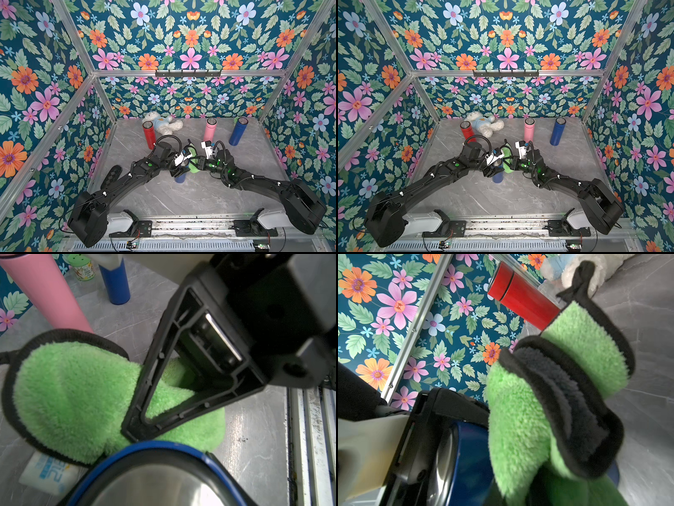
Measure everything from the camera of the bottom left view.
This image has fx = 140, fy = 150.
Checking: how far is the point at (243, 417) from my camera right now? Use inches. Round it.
It's about 11 inches away.

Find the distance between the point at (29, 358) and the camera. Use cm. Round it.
Roughly 7 centimeters.

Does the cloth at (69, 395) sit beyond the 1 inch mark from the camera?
Yes

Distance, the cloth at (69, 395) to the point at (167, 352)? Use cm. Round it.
My estimate is 5 centimeters.

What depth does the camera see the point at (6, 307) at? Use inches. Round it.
The point at (6, 307) sits about 15 inches away.

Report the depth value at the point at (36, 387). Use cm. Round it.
I'd estimate 7 centimeters.

